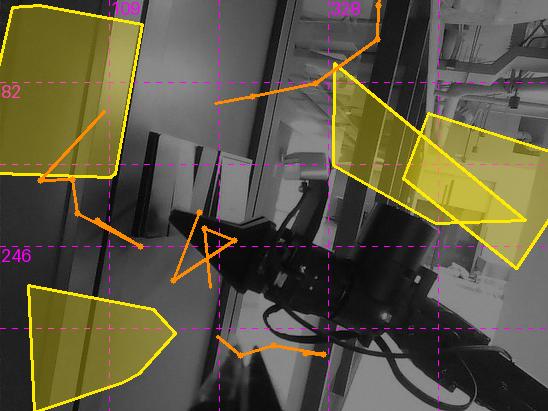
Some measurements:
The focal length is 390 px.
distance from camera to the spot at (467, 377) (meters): 0.32
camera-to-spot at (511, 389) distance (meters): 0.32
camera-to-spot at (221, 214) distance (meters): 0.44
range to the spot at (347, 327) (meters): 0.33
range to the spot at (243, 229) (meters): 0.31
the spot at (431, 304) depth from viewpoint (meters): 0.33
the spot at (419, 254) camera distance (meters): 0.32
